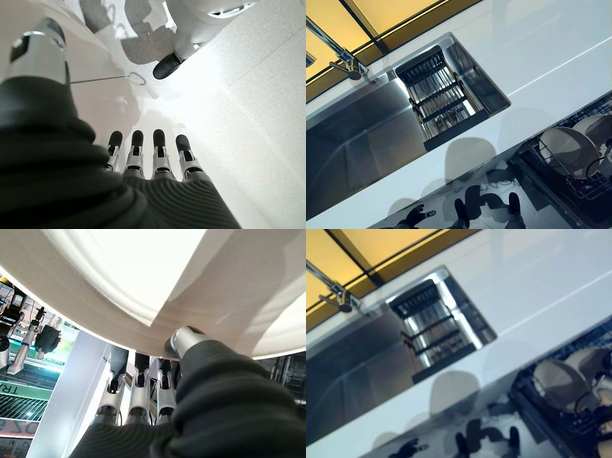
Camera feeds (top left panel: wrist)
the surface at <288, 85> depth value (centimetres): 62.6
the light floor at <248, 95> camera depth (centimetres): 64.6
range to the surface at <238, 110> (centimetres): 66.1
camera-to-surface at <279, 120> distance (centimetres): 65.4
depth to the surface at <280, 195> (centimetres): 66.7
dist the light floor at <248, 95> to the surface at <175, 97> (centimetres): 29.9
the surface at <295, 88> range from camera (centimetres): 62.6
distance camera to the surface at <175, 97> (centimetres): 66.8
